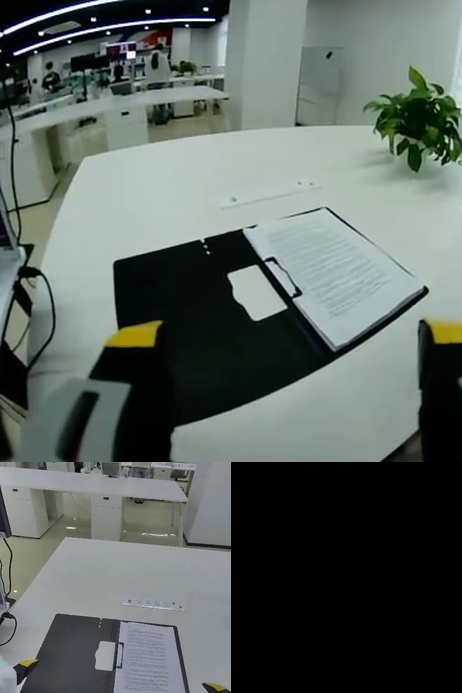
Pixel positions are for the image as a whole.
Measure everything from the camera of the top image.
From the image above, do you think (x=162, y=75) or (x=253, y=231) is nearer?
(x=253, y=231)

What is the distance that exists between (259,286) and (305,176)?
1.492 ft

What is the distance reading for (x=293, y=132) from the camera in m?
1.150

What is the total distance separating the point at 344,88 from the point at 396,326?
3.344 metres

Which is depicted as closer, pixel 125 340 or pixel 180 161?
pixel 125 340

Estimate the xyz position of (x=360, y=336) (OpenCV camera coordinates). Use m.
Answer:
(0.175, 0.157, 0.321)

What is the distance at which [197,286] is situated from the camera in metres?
0.426

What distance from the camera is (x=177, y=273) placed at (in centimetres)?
45.2

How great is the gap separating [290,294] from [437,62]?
2705 mm

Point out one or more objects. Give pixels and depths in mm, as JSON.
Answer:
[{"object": "folder", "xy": [197, 305], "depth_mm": 396}]

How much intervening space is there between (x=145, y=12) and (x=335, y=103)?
562.7cm

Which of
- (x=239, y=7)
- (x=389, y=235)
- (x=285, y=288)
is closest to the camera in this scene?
(x=285, y=288)

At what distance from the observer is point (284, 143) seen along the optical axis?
39.48 inches

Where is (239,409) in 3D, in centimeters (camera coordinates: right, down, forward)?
(-0.3, 21.2, 26.2)

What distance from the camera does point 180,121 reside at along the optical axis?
14.680 feet

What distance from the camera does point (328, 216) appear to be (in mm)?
557

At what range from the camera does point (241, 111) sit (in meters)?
2.753

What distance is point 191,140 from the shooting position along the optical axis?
1.064 meters
